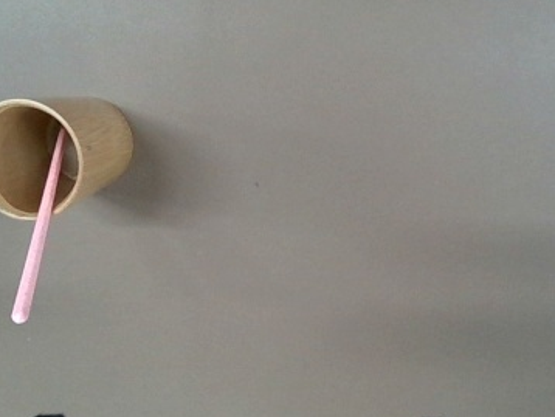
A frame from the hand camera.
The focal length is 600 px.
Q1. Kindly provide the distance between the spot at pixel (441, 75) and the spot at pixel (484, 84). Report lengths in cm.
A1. roughly 3.8 cm

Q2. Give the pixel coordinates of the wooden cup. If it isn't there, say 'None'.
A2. (84, 146)

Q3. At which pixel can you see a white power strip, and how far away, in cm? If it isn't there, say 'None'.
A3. None

